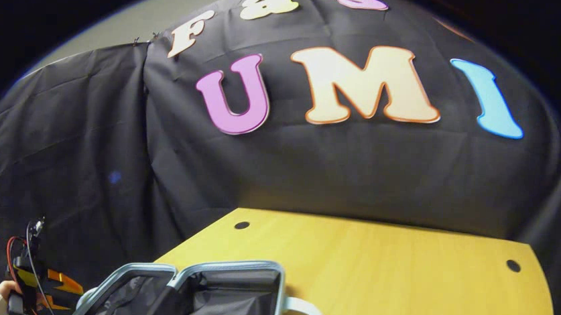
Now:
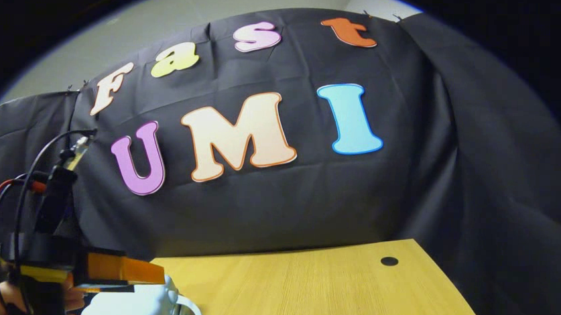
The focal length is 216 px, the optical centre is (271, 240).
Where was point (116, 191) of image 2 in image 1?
[200, 129]
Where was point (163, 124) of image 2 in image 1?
[267, 59]
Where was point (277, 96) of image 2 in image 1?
[408, 52]
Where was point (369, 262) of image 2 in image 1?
[495, 261]
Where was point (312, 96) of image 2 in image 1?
[446, 63]
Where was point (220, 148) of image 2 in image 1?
[345, 90]
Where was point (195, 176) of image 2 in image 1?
[311, 117]
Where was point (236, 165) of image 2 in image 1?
[367, 112]
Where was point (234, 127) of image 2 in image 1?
[363, 71]
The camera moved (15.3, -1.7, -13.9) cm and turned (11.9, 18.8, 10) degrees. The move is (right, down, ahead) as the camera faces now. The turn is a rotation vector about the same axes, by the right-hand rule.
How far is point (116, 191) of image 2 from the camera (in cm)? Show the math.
In image 1: (200, 129)
Lens distortion: too large to triangulate
Depth ≈ 84.3 cm
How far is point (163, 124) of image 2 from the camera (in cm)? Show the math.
In image 1: (267, 59)
Lens distortion: too large to triangulate
Depth ≈ 71.1 cm
